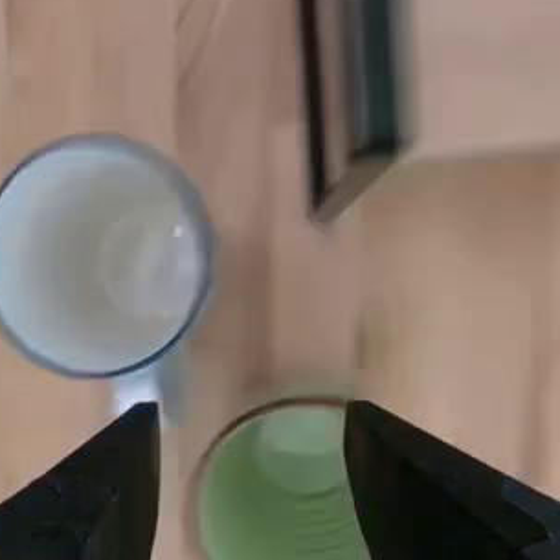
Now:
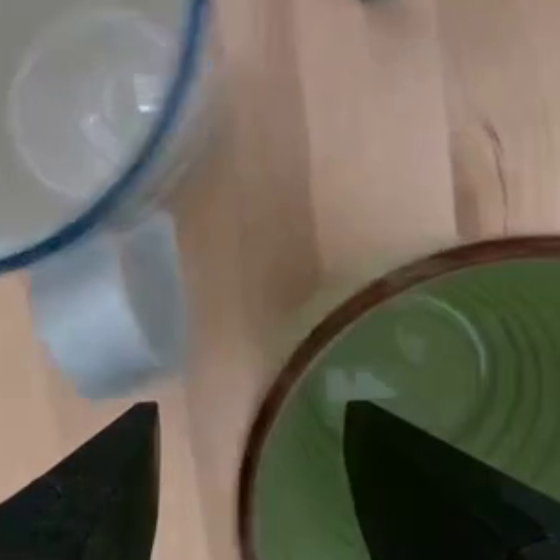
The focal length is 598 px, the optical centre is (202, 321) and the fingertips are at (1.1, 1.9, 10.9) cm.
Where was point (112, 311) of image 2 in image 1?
[149, 393]
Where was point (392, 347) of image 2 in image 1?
[299, 427]
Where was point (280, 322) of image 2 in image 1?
[241, 394]
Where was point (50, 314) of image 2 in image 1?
[122, 393]
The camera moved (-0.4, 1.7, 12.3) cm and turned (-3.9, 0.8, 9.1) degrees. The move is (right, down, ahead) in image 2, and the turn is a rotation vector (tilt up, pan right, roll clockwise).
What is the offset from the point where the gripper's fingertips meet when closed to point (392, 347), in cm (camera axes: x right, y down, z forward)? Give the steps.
In image 1: (299, 427)
Lens distortion: small
With the camera's turn undone = (299, 427) rotated by (3.9, -0.8, -9.1) degrees = (302, 370)
Parallax in x = 302 - 392 = -90 px
Pixels from centre = 302 - 202 = 100 px
Depth = (focal length * move right - pixels from centre * move ahead) / parallax = (598 * (-0.4) - 100 * 12.3) / (-90) = (-239.2 - 1230) / (-90) = -1469.2 / (-90) = 16.3 cm
Right of the camera = (x - centre x) * depth / focal length = (392 - 202) * 16.3 / 598 = 5.2 cm
Down from the camera = (y - centre y) * depth / focal length = (347 - 321) * 16.3 / 598 = 0.7 cm
Offset = (right, down, depth) - fingertips = (5.2, 0.7, 16.3) - (1.1, 1.9, 10.9) = (4.1, -1.2, 5.4) cm
Between the fingers? no
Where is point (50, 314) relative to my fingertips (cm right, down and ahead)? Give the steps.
In image 1: (122, 393)
Lens distortion: small
With the camera's turn undone = (122, 393) rotated by (3.9, -0.8, -9.1) degrees = (123, 365)
Parallax in x = 123 - 50 = 73 px
Pixels from centre = 123 - 202 = -79 px
Depth = (focal length * move right - pixels from centre * move ahead) / parallax = (598 * (-0.4) - (-79) * 12.3) / 73 = (-239.2 - (-971.7)) / 73 = 732.5 / 73 = 10.0 cm
Right of the camera = (x - centre x) * depth / focal length = (50 - 202) * 10.0 / 598 = -2.5 cm
Down from the camera = (y - centre y) * depth / focal length = (314 - 321) * 10.0 / 598 = -0.1 cm
Offset = (right, down, depth) - fingertips = (-2.5, -0.1, 10.0) - (1.1, 1.9, 10.9) = (-3.6, -2.0, -0.9) cm
Between the fingers? no
